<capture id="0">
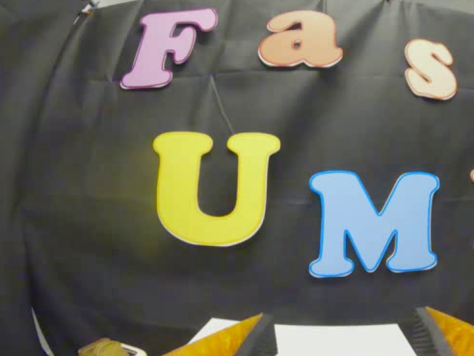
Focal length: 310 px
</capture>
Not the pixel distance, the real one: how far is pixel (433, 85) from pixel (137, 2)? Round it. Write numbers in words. One hundred seventeen centimetres.
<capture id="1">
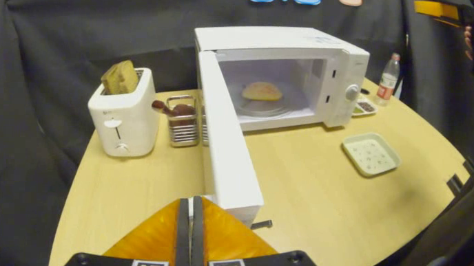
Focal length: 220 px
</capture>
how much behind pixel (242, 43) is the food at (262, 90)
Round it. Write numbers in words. Twenty-one centimetres.
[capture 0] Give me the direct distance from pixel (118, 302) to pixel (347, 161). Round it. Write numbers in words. Seventy-nine centimetres.
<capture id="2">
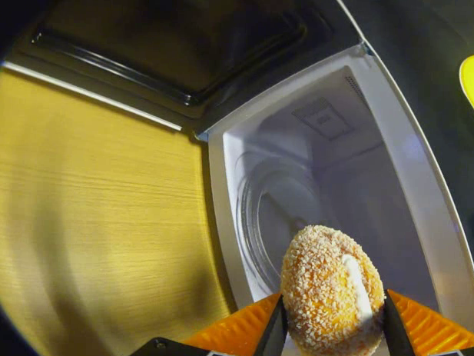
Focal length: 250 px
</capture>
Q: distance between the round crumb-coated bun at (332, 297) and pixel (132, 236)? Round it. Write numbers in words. Eighteen centimetres.
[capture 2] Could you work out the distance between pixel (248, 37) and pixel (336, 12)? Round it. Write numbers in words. Eight centimetres.
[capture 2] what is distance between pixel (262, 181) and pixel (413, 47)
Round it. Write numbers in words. Forty-six centimetres.
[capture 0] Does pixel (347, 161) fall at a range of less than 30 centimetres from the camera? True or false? False.
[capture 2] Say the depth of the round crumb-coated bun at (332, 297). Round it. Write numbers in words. Ten centimetres.
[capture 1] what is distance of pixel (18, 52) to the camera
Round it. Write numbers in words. Forty-two centimetres.
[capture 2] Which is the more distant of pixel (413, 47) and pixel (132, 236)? Pixel (413, 47).
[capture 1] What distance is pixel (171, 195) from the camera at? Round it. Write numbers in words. Forty-four centimetres.
